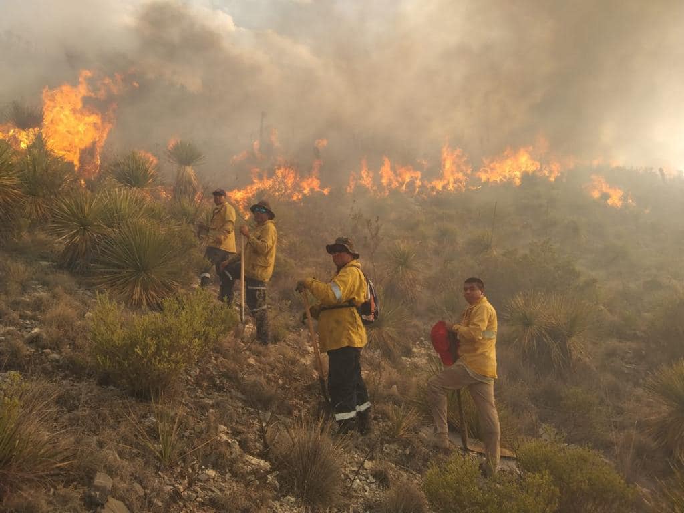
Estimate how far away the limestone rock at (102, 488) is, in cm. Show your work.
Edges: (102, 472), (102, 501)
Physical span ≈ 17.7 cm
Span in the image = 501 − 472 = 29 px
Focal length ≈ 360 px
Distance = focal length × physical span / span in the image = 360 × 17.7 / 29 = 219.7 cm
